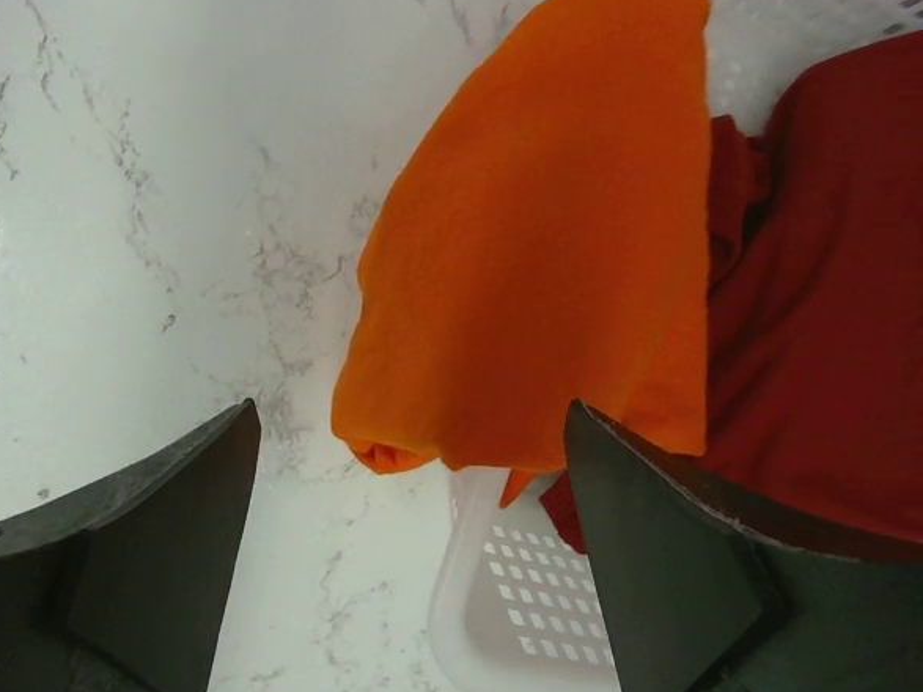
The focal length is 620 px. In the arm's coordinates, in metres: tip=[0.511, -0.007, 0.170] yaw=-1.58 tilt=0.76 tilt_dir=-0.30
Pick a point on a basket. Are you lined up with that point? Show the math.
Basket: pixel (519, 637)
Spot straight below the gripper: (366, 372)
Gap right in the image ≈ 0.063 m
Gap up in the image ≈ -0.116 m
Image right, in the arm's axes = (cos(yaw), sin(yaw)) = (cos(-1.58), sin(-1.58)) = (-0.009, -1.000)
Image up, in the arm's axes = (-sin(yaw), cos(yaw)) = (1.000, -0.009)
Move = gap right × image right + gap up × image up = 0.063 × (-0.009, -1.000) + (-0.116) × (1.000, -0.009) = (-0.117, -0.062) m
New position = tip + move = (0.511, -0.007) + (-0.117, -0.062) = (0.394, -0.069) m
Distance to move = √((-0.117)² + (-0.062)²) = 0.132 m
Lined up (within 0.02 m)? 0.132 ≥ 0.02, so no
